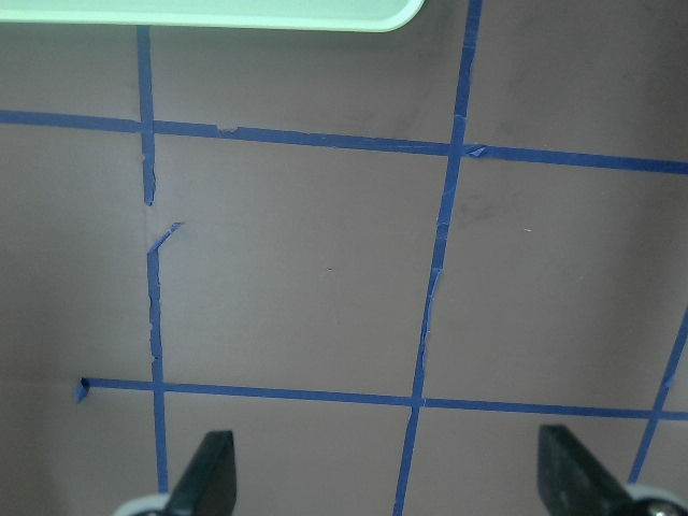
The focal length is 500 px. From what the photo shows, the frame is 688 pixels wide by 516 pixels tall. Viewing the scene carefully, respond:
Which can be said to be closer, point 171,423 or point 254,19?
point 254,19

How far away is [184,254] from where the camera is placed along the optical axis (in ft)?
1.382

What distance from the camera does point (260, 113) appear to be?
15.14 inches

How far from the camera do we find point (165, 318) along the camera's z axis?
44.1cm

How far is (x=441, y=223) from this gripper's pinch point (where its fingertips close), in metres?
0.280

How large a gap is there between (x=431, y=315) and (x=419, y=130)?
162mm

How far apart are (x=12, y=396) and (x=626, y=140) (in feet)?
1.914

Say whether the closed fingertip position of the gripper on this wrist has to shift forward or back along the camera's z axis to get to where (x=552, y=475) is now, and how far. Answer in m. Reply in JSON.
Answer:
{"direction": "back", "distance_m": 0.026}

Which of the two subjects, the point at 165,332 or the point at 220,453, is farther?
the point at 165,332

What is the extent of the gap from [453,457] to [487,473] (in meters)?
0.042

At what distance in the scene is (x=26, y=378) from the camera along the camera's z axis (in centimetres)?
45.8

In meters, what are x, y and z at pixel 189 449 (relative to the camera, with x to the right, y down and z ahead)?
(-0.152, 0.186, 0.488)

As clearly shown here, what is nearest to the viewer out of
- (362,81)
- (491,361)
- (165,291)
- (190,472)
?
(190,472)

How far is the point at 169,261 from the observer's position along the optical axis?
42.3 centimetres

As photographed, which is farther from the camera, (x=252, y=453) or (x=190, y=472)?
(x=252, y=453)

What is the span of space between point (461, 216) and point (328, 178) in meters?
0.115

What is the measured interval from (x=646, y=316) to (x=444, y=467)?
23.9 cm

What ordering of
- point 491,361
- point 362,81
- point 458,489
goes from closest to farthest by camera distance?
point 362,81
point 491,361
point 458,489

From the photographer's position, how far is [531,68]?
1.239ft

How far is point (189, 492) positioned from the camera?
11.2 centimetres

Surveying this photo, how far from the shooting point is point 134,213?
40.9 cm

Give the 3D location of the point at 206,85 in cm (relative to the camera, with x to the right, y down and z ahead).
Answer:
(-10.5, -13.2, 37.7)

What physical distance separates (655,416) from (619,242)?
0.192 m

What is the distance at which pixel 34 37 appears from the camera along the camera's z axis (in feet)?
1.191

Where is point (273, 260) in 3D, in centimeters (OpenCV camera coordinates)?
(-6.1, 0.1, 42.5)

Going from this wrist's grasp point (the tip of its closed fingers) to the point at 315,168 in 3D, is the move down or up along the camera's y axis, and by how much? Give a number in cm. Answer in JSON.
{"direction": "up", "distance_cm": 13.1}

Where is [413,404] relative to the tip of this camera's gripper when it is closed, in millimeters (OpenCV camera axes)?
(53, 81, 316)
